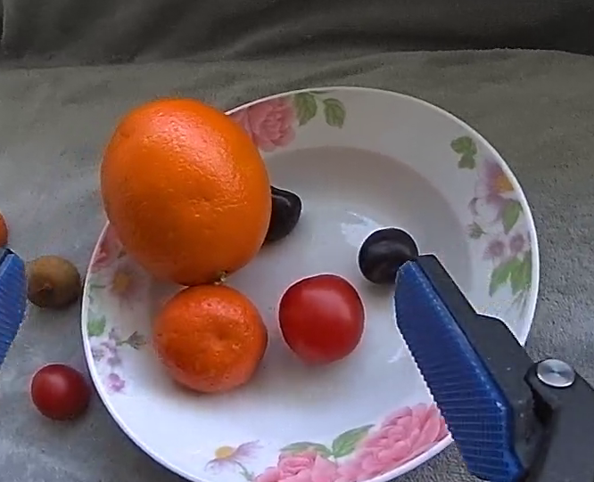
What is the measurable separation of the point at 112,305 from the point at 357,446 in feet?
0.376

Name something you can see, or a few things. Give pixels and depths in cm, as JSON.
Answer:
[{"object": "flowered white plate", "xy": [435, 450], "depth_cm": 16.0}, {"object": "red tomato", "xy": [320, 319], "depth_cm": 19.5}, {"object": "mandarin", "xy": [210, 339], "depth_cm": 19.2}, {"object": "small tomato", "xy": [59, 389], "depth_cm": 21.1}]

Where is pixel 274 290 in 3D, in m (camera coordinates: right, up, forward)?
(-0.009, -0.021, 0.235)

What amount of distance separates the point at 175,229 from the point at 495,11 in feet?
0.704

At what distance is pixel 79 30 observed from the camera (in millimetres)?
369

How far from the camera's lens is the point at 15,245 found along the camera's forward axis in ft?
0.910

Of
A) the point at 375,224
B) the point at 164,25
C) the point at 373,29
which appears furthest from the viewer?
the point at 164,25

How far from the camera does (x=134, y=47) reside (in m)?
0.366

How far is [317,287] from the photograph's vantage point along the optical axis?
7.89 inches

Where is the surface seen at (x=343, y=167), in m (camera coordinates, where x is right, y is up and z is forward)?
(0.021, 0.033, 0.249)

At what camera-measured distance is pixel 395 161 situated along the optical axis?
239 millimetres

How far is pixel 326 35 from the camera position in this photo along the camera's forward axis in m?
0.317

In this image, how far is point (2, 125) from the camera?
33.4 centimetres

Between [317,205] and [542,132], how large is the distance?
11.6 cm

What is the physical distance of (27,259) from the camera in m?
0.271

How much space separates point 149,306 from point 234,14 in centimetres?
19.8

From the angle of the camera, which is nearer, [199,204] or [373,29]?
[199,204]

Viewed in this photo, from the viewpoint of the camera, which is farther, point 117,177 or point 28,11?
point 28,11
